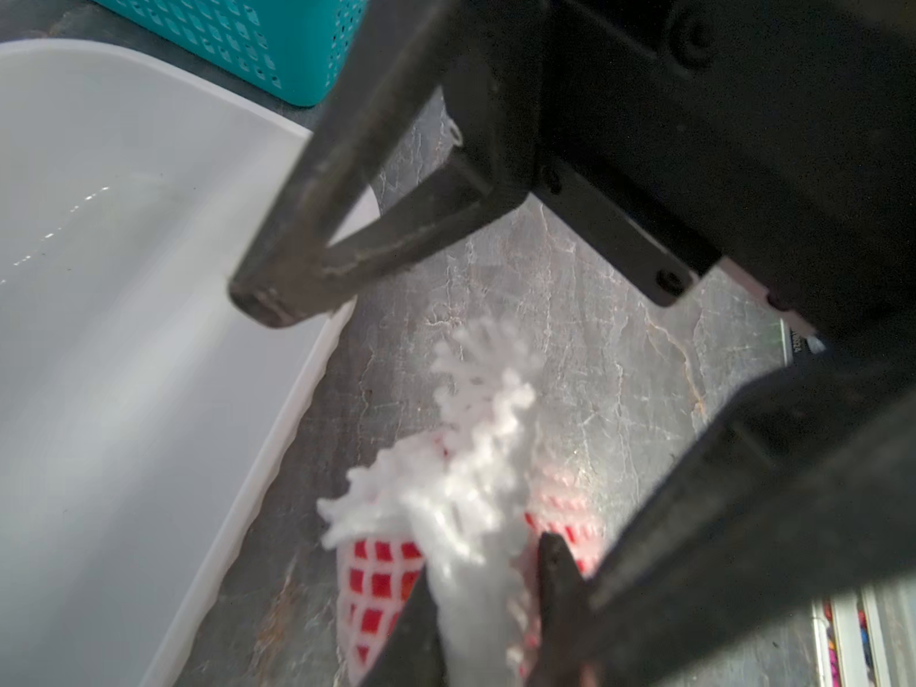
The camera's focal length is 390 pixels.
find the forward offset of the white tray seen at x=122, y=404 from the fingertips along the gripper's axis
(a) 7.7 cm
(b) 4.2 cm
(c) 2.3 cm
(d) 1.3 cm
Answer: (a) 7.7 cm
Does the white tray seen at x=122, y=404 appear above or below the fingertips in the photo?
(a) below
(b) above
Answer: (b) above
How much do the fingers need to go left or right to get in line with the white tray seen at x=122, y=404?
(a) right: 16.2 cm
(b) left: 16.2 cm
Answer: (b) left: 16.2 cm
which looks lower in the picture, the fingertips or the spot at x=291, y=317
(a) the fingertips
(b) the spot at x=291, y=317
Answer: (a) the fingertips
